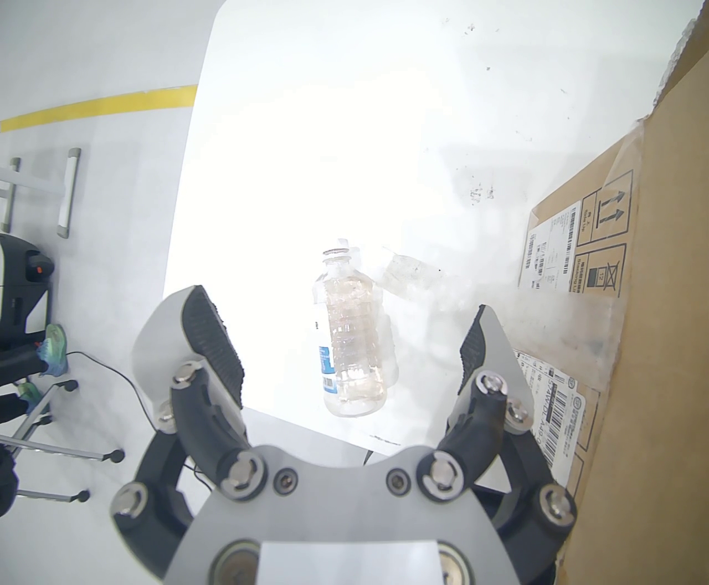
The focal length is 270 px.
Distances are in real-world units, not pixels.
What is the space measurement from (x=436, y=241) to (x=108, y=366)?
62.82 inches

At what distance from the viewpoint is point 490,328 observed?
11.4 cm

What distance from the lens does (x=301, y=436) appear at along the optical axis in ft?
3.111

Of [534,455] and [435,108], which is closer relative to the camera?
[534,455]

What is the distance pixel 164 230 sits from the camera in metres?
1.130

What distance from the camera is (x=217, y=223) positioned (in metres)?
0.367

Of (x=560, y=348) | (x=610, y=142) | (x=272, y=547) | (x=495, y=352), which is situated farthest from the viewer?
(x=610, y=142)

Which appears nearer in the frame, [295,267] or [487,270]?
[487,270]

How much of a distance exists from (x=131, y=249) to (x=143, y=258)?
0.295 feet

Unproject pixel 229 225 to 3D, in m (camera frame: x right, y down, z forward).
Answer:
(-0.161, -0.097, 0.363)

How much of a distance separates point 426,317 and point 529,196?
0.165 metres

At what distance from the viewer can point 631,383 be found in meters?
0.104

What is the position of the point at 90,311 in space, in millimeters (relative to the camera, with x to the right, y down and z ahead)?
(-1266, 79, 1244)

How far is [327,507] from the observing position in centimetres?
5.2

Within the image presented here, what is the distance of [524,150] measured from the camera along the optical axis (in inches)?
10.50

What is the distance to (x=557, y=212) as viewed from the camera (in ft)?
0.664

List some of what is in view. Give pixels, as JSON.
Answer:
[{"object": "clear plastic bottle", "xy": [351, 343]}, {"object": "box", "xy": [652, 277]}]

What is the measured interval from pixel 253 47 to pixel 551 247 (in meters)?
0.451
